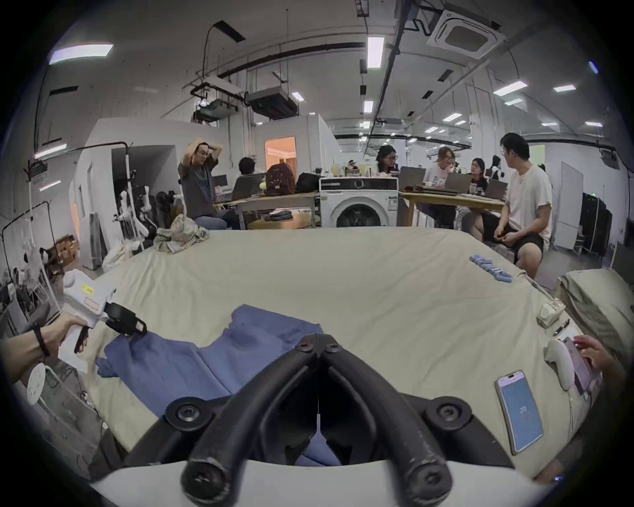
From the viewpoint of this photo, pixel (282,109) is 452.3cm away.
Measured in 3D, the distance from pixel (360,353) to pixel (230,236) is 96.9cm.
Along the camera's viewing axis, pixel (230,236) is 101.6cm out.
